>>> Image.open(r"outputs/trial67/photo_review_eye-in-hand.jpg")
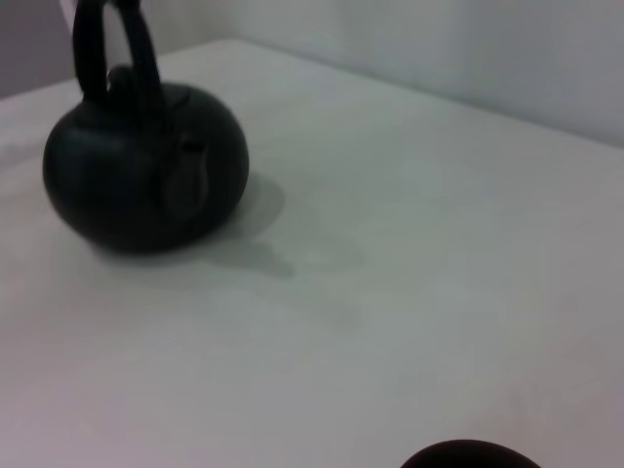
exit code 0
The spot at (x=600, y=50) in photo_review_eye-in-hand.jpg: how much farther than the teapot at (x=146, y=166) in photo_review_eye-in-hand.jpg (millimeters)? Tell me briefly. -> About 76 mm.
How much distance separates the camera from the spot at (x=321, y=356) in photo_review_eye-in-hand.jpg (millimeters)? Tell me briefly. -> Somewhere near 288 mm.
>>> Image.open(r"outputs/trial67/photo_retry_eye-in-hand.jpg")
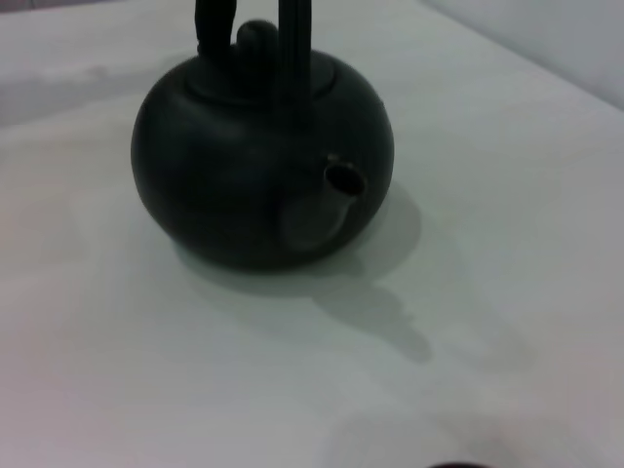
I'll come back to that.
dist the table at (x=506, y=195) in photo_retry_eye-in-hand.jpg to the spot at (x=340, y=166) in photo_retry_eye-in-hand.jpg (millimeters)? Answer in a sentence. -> I'd say 177 mm.
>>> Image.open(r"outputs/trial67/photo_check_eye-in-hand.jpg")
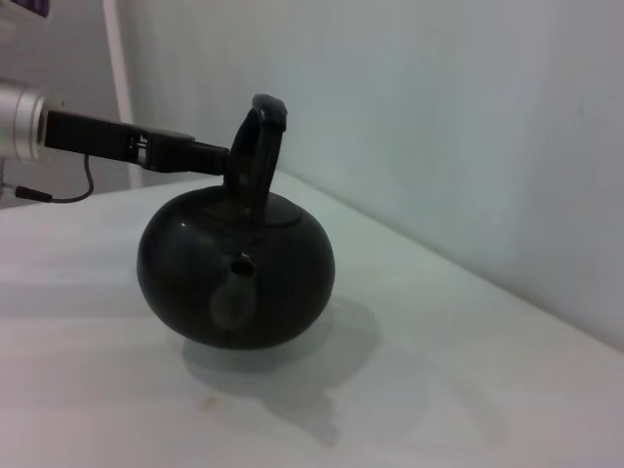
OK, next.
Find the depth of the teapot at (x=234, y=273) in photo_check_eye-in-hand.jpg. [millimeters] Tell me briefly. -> 323 mm.
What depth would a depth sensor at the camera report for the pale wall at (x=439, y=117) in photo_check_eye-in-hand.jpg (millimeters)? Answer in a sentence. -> I'd say 532 mm.
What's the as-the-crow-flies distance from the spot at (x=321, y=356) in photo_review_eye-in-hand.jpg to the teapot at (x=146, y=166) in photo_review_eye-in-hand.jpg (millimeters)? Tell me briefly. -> Looks like 149 mm.
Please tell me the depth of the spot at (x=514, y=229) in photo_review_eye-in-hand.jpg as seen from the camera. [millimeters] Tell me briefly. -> 356 mm or so.
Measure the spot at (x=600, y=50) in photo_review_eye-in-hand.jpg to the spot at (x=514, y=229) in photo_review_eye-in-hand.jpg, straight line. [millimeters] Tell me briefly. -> Looks like 159 mm.
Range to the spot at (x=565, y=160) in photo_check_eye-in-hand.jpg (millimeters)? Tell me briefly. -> Estimated at 430 mm.
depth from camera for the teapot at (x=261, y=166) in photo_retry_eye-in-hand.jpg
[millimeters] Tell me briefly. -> About 245 mm from the camera.
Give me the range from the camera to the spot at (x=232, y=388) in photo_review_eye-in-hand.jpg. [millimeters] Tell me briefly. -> About 279 mm from the camera.
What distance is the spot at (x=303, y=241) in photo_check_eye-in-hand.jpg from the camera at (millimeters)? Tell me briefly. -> Approximately 348 mm.
